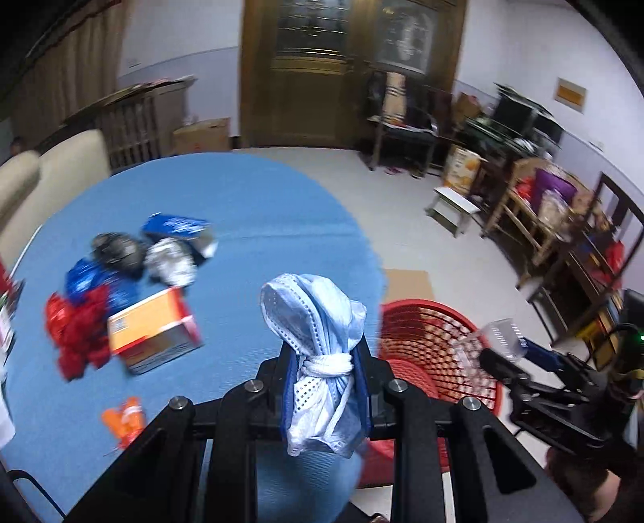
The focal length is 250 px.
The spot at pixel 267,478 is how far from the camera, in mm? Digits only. 143
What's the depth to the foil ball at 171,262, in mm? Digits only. 252
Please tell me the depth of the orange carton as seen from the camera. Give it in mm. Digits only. 174
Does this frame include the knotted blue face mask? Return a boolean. True
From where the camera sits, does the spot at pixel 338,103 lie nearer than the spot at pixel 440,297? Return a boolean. False
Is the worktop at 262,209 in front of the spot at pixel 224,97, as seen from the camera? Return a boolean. True
